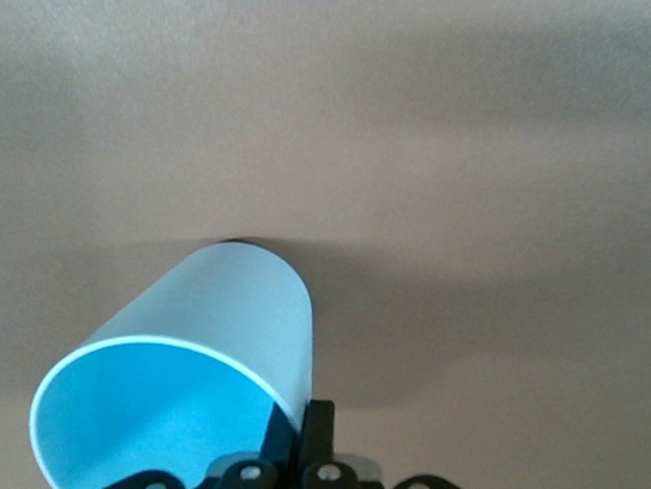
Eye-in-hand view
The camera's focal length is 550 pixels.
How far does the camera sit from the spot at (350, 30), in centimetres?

Around 18.4 cm

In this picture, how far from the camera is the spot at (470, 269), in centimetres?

Around 21.4 cm

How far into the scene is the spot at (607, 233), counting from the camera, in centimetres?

Around 20.5 cm

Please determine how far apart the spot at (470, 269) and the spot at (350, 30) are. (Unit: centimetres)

Around 10.0 cm

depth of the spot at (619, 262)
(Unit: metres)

Around 0.209 m

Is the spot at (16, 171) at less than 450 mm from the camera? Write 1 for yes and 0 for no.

1

